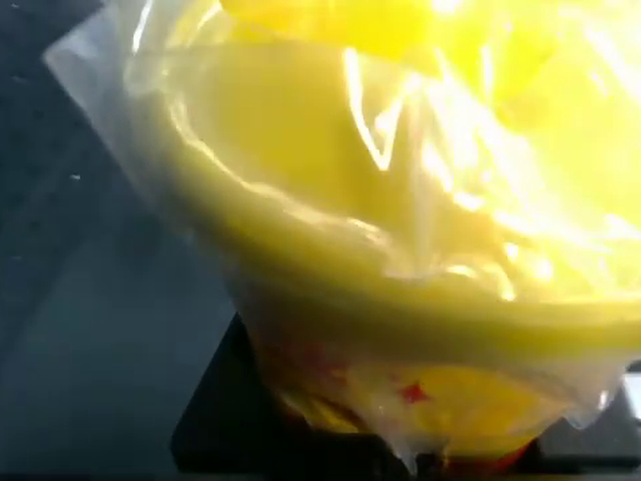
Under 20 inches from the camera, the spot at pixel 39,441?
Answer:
Yes.
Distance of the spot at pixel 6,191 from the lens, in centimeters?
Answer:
26.2 centimeters.
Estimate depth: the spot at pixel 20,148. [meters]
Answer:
0.270 meters.
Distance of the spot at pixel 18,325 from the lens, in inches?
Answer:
10.8 inches.
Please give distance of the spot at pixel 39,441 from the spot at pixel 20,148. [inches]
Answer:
6.6 inches.
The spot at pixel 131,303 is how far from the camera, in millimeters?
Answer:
304 millimeters.
